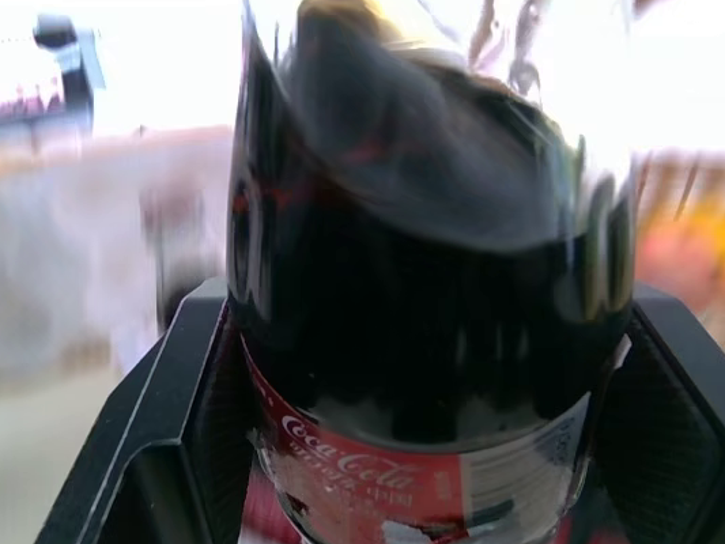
<question>Can you tell how far point (244, 463) is from the camera?</question>
<answer>~72 millimetres</answer>
<question>Can you tell how far point (610, 397) is from the camera?</question>
<answer>~76 millimetres</answer>
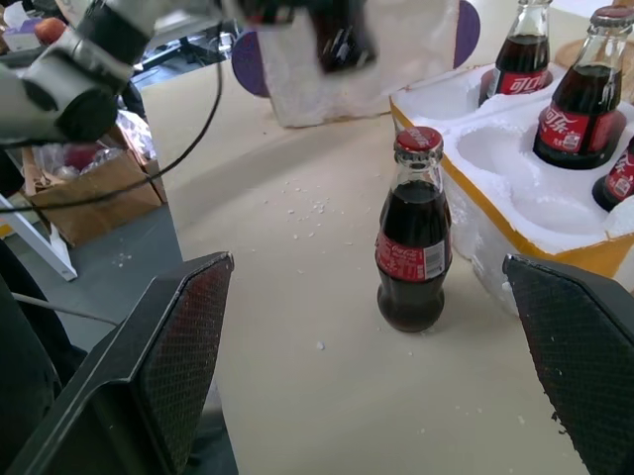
<question>Can you tell how far point (340, 201) is from the camera?</question>
<answer>~462 millimetres</answer>
<question>Can you tell how far point (449, 410) is from the camera?</question>
<answer>~289 millimetres</answer>
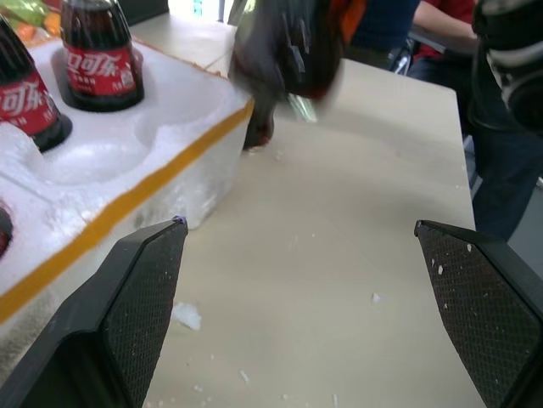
<question>Can you tell how far point (23, 14) is from the camera?</question>
<answer>~384 millimetres</answer>
<question>Can you tell how far point (90, 303) is from the camera?</question>
<answer>~59 millimetres</answer>
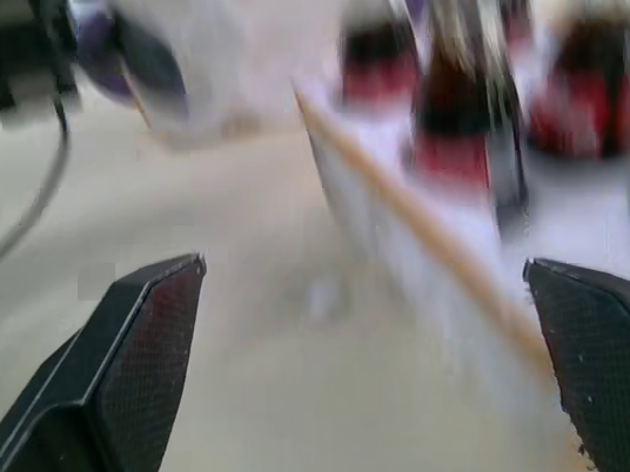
<question>Can you tell how far point (549, 343) is from the camera?</question>
<answer>~95 millimetres</answer>
<question>Can you tell how far point (37, 35) is from the camera?</question>
<answer>~198 millimetres</answer>
